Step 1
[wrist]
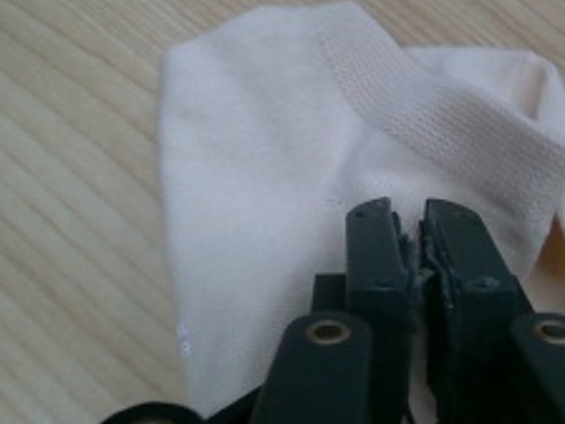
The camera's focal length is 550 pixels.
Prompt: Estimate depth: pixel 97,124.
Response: 14.0 cm

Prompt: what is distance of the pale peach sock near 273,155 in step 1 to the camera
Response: 9.6 cm

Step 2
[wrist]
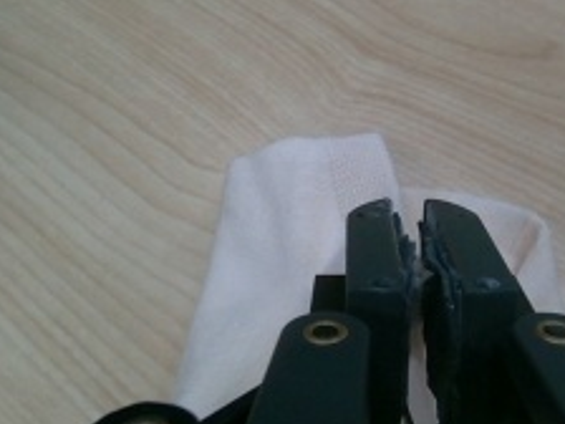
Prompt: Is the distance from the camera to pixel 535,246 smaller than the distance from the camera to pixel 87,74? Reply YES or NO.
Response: YES

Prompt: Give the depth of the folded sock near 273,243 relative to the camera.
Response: 14.4 cm

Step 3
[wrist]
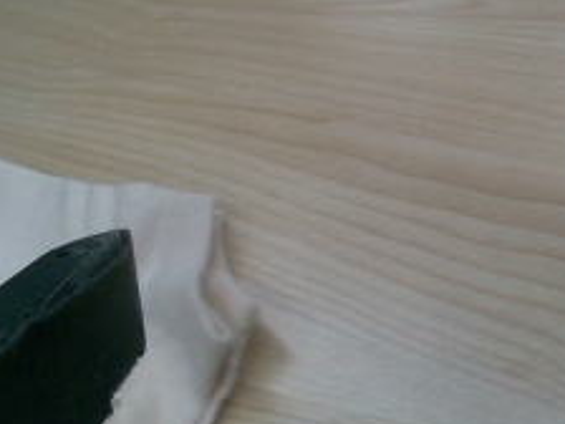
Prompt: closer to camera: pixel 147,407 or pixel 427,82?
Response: pixel 147,407

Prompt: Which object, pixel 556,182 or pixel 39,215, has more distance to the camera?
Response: pixel 39,215

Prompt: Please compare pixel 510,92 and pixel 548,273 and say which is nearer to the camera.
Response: pixel 548,273

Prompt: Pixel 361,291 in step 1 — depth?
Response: 7.2 cm

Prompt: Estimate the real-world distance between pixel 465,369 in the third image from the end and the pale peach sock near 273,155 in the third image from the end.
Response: 4.8 cm

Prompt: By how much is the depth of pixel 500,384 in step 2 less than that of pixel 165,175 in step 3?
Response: 16.7 cm

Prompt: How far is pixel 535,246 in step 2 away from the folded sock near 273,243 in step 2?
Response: 7.0 cm

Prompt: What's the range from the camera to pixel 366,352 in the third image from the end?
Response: 6.5 cm

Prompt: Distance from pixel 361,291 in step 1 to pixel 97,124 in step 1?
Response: 9.2 cm

